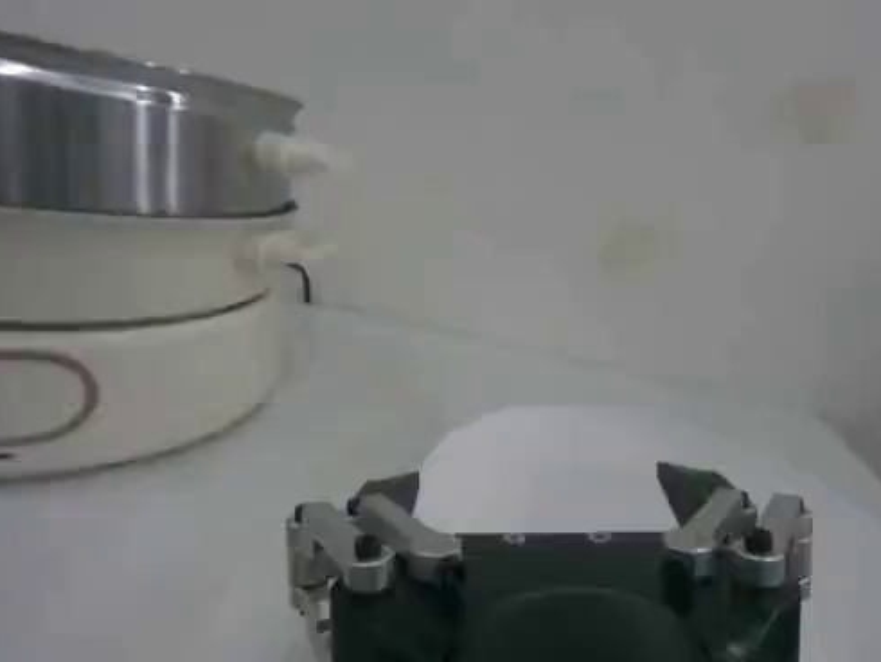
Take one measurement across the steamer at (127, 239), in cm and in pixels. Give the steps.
Physical span ≈ 21.8 cm
Edges: (127, 58), (127, 463)
Apparent span = 463 - 58 = 405 px
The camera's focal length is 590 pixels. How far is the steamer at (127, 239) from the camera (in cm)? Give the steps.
Depth = focal length · physical span / apparent span = 590 · 21.8 / 405 = 31.8 cm
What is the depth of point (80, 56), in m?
0.269
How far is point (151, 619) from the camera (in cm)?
24.9
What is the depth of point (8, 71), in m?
0.255
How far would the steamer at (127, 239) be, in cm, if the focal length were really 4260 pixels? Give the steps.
Depth = focal length · physical span / apparent span = 4260 · 21.8 / 405 = 229.3 cm
